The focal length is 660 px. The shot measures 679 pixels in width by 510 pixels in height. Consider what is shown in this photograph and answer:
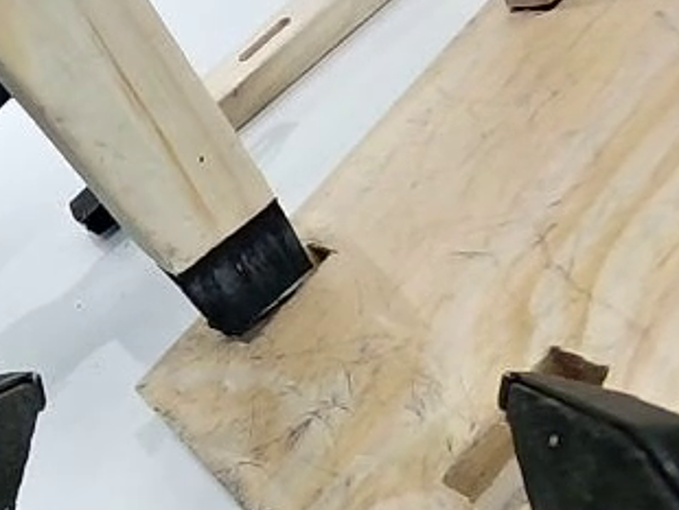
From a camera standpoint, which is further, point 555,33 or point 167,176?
point 555,33

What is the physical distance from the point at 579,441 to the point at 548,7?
178mm

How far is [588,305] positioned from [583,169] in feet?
0.137

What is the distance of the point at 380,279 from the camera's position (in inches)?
7.01

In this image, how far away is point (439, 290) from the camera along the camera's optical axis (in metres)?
0.164

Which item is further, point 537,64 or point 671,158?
point 537,64

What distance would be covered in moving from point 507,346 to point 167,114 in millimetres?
98

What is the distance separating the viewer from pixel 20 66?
0.485ft

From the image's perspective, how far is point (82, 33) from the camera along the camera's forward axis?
0.154 meters

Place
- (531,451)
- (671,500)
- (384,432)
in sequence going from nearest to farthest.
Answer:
(671,500) < (531,451) < (384,432)

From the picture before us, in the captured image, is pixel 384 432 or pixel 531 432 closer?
pixel 531 432

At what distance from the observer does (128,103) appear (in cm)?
16.2

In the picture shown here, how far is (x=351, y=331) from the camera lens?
0.170 meters

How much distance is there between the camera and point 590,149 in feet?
0.565

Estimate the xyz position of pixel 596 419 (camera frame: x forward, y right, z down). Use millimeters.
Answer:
(77, 29, 19)

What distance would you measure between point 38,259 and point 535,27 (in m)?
0.296

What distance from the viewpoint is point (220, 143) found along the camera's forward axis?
177mm

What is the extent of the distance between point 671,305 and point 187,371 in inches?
5.00

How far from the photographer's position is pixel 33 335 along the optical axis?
0.323 metres

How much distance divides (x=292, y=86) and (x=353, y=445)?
242 millimetres

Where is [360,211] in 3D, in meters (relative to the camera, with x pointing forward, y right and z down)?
(0.203, 0.006, -0.012)

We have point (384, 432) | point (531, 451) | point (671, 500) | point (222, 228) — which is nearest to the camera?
point (671, 500)

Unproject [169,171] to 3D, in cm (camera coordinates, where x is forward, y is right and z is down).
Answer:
(17.1, -4.3, -2.1)
